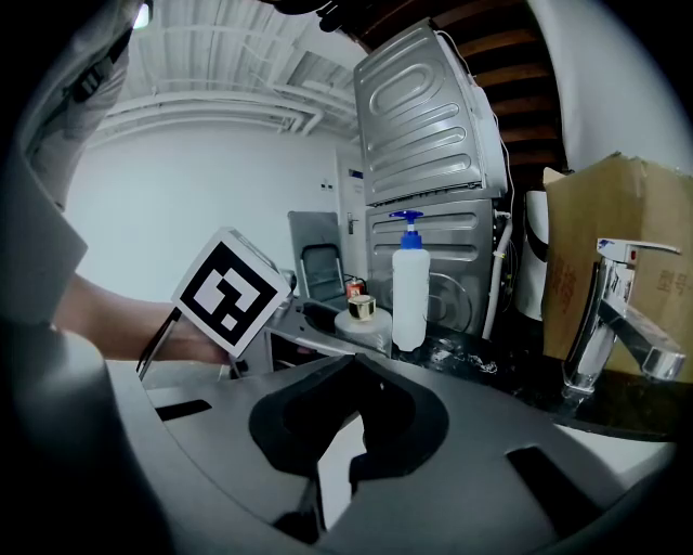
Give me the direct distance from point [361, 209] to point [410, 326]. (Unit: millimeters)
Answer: 2502 mm
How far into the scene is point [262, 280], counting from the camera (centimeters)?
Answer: 10 cm
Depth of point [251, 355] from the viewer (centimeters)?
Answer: 10 cm
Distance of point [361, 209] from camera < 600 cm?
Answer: yes
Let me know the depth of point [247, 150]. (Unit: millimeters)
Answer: 1345 mm
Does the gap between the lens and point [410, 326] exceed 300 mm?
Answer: no
